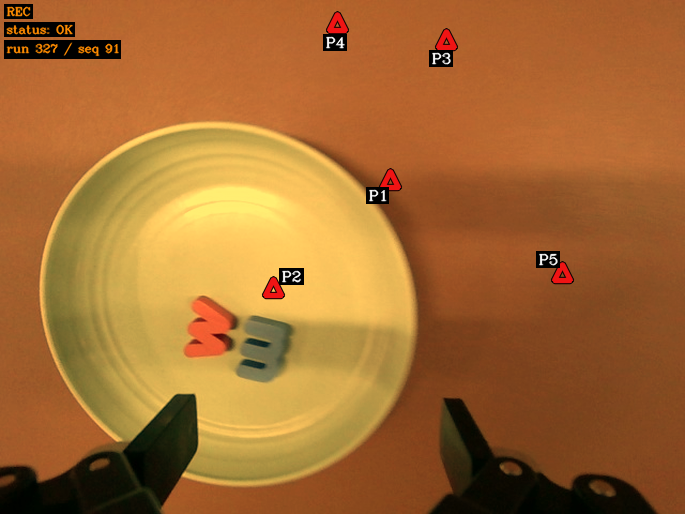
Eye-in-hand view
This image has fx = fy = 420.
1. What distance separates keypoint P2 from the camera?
The camera depth at keypoint P2 is 23.5 centimetres.
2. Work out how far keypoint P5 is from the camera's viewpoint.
Keypoint P5 sits 22.9 centimetres from the camera.
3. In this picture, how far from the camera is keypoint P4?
Keypoint P4 appears at a camera distance of 20.9 centimetres.
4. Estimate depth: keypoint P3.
From the lens, keypoint P3 is about 20.7 centimetres away.
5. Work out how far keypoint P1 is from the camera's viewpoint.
Along the camera's viewing axis, keypoint P1 is 22.3 centimetres out.
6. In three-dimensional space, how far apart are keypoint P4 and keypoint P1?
From keypoint P4 to keypoint P1 it is 8.3 centimetres.
